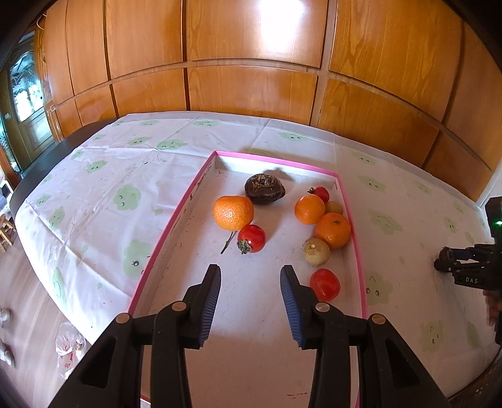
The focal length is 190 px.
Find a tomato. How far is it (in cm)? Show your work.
Pixel: (251, 238)
Opposite edges: (249, 224), (252, 252)
Apparent size = √((252 - 249)² + (252 - 224)²) = 28 px
True size ≈ 2.7 cm
Depth = focal length · true size / apparent size = 190 · 2.7 / 28 = 18.3 cm
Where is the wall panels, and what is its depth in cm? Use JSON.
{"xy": [251, 88], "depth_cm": 42.7}
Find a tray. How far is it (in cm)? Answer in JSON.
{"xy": [284, 324], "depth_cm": 14.6}
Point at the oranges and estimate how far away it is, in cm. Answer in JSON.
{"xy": [233, 212], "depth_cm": 18.2}
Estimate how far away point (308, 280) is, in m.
0.176
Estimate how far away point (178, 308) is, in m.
0.072
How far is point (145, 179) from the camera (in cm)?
27.2
